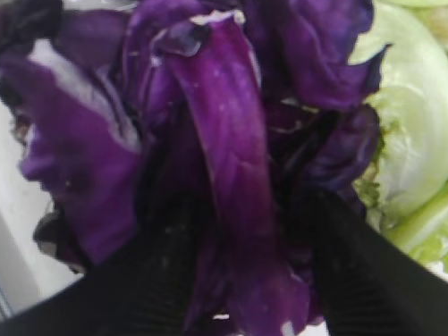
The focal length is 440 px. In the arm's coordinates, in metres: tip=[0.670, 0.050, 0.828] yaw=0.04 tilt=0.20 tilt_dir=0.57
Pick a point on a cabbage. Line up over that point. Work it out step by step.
Cabbage: at (234, 155)
Spot straight below the gripper: (255, 225)
Gap right in the picture ≈ -0.007 m
Gap up in the picture ≈ 0.023 m
Picture right, in the arm's axes = (cos(yaw), sin(yaw)) = (cos(0.04), sin(0.04)) = (0.999, 0.040)
Picture up, in the arm's axes = (-sin(yaw), cos(yaw)) = (-0.040, 0.999)
Move = gap right × picture right + gap up × picture up = -0.007 × (0.999, 0.040) + 0.023 × (-0.040, 0.999) = (-0.008, 0.023) m
Target = tip + move = (0.670, 0.050) + (-0.008, 0.023) = (0.662, 0.073) m
Length of the move = √((-0.008)² + 0.023²) = 0.024 m
Lined up before moving (within 0.02 m)? 0.024 ≥ 0.02, so no
